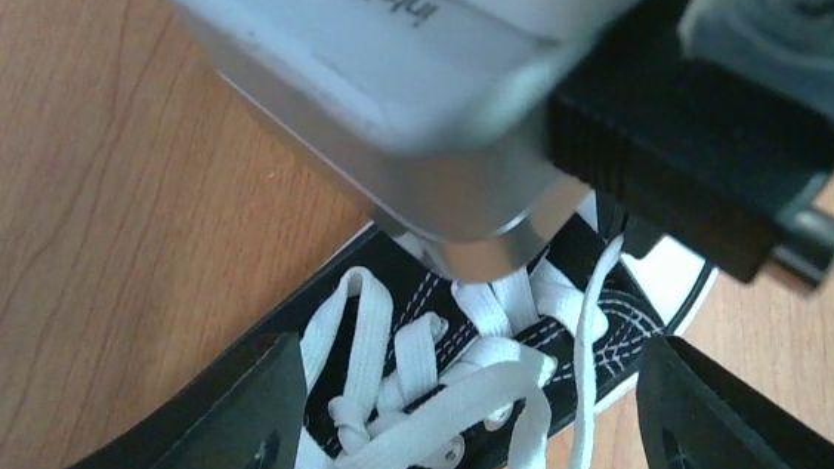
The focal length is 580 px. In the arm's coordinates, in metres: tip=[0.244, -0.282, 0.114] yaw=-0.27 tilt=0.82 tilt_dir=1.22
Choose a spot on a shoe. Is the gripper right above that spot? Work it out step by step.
Shoe: pixel (395, 444)
Going straight down, the gripper lands at: (458, 377)
Gap right in the picture ~ -0.013 m
Gap up in the picture ~ -0.013 m
Picture right, in the arm's axes = (cos(yaw), sin(yaw)) = (cos(-0.27), sin(-0.27)) = (0.964, -0.267)
Picture up, in the arm's axes = (-sin(yaw), cos(yaw)) = (0.267, 0.964)
Move = gap right * picture right + gap up * picture up = -0.013 * (0.964, -0.267) + (-0.013) * (0.267, 0.964) = (-0.016, -0.009) m
Target = tip + move = (0.244, -0.282) + (-0.016, -0.009) = (0.228, -0.291) m
Length of the move = sqrt((-0.016)**2 + (-0.009)**2) = 0.018 m
Lined up (within 0.02 m)? 0.018 < 0.02, so yes
